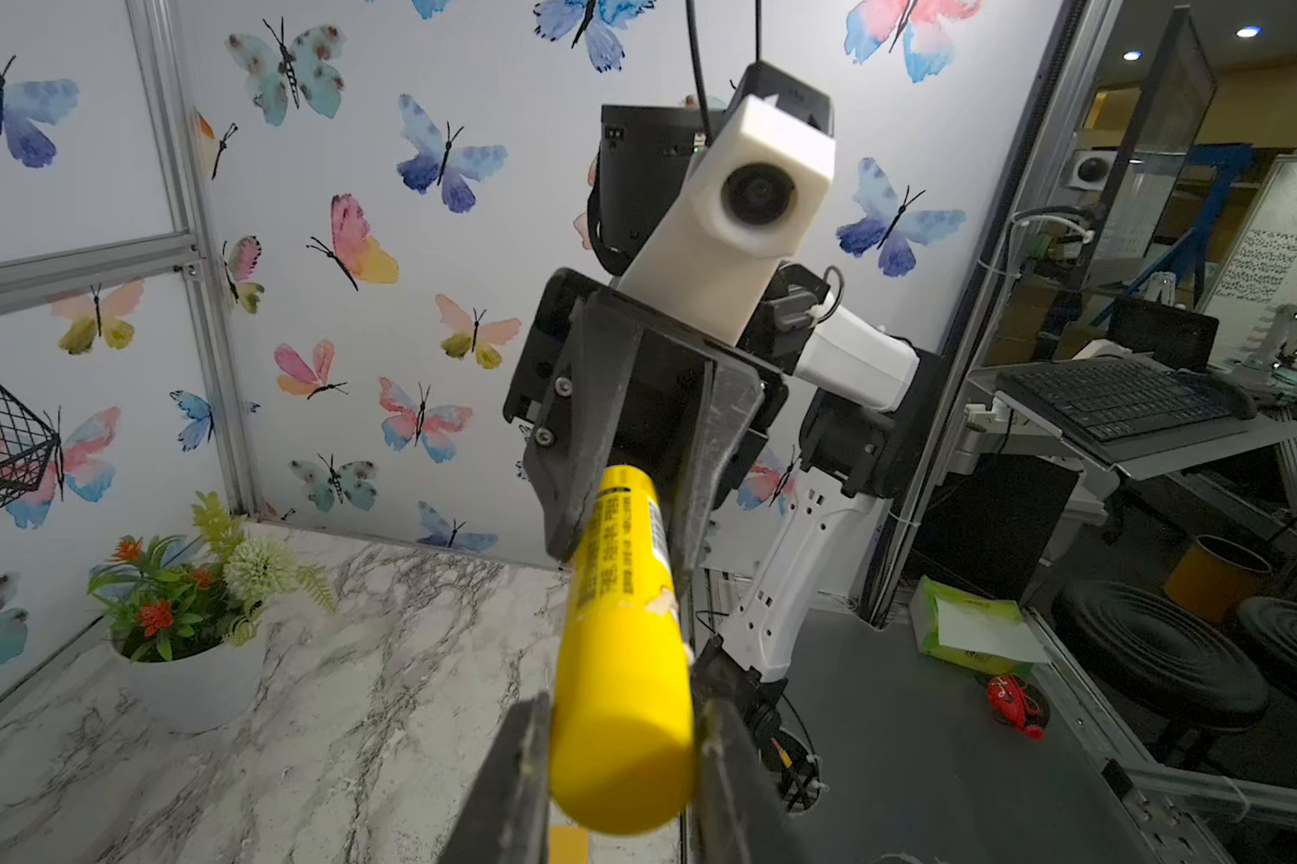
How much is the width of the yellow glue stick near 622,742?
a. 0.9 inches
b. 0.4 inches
a
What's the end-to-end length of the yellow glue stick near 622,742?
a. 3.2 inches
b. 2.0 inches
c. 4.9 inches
a
